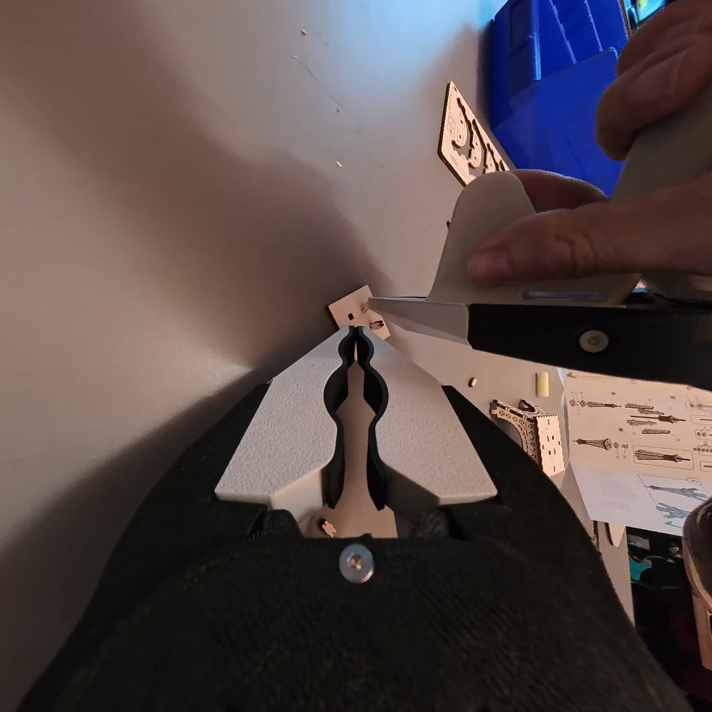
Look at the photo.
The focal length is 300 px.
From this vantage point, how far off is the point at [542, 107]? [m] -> About 0.286 meters.
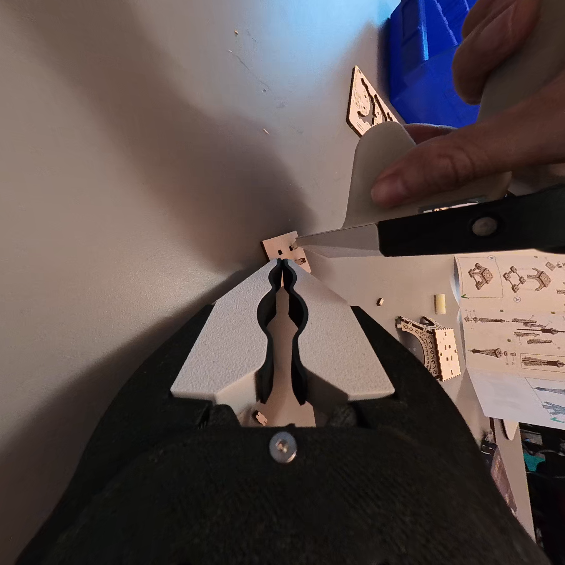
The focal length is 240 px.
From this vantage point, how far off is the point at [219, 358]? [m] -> About 0.073 meters.
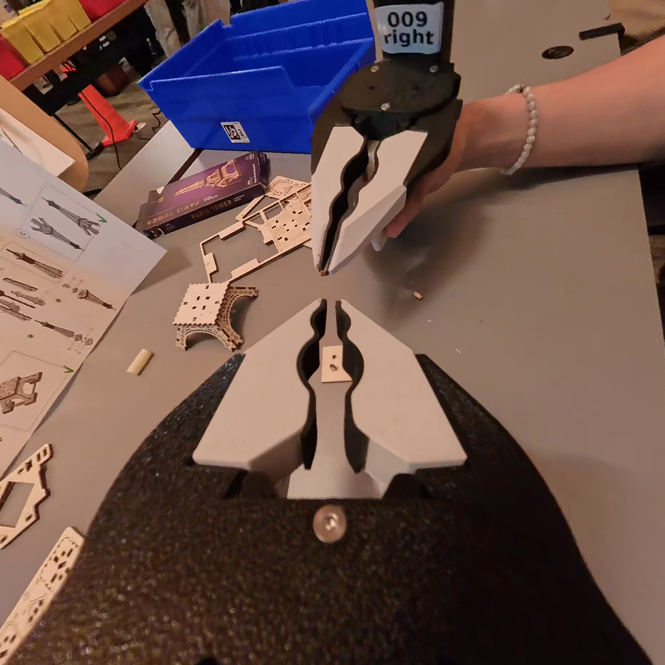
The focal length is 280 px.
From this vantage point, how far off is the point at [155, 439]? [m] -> About 0.069 meters.
